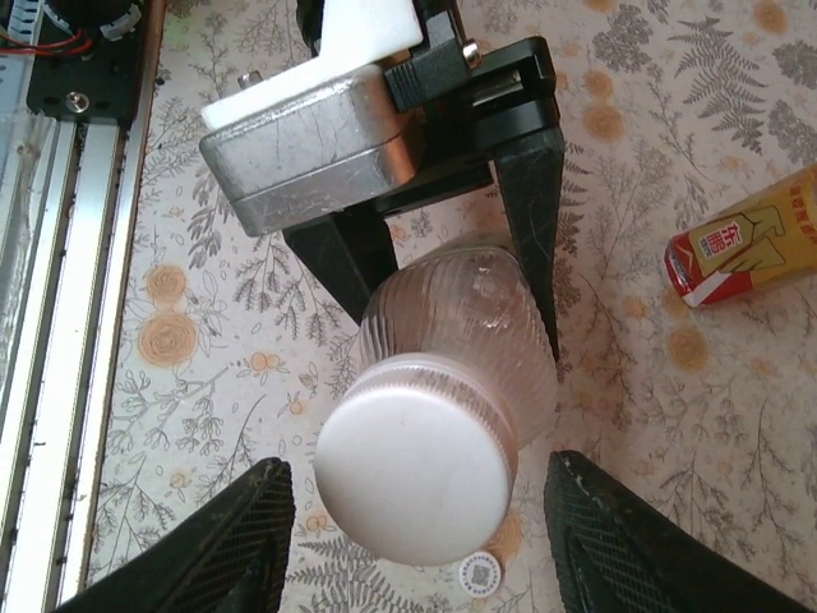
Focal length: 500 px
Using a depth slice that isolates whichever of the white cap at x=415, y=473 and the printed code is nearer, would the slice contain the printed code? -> no
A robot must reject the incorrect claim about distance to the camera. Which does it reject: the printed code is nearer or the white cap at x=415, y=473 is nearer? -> the printed code is nearer
